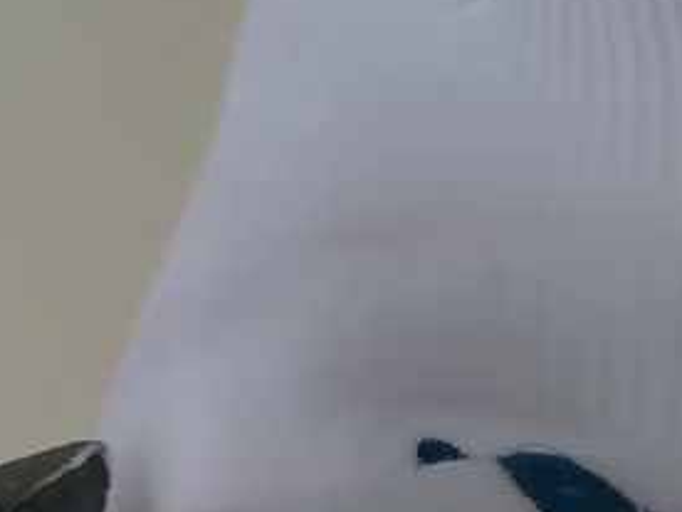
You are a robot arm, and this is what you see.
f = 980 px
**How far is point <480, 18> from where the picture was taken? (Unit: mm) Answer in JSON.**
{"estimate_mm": 132}

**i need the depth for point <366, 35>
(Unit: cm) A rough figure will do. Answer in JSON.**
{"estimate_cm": 14}

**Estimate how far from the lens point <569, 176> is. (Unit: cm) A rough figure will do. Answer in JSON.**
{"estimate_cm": 11}

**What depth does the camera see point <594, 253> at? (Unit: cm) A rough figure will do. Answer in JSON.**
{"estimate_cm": 10}

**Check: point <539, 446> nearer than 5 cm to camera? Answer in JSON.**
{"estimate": false}

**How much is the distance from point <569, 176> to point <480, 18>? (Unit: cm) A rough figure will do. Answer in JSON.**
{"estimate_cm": 3}

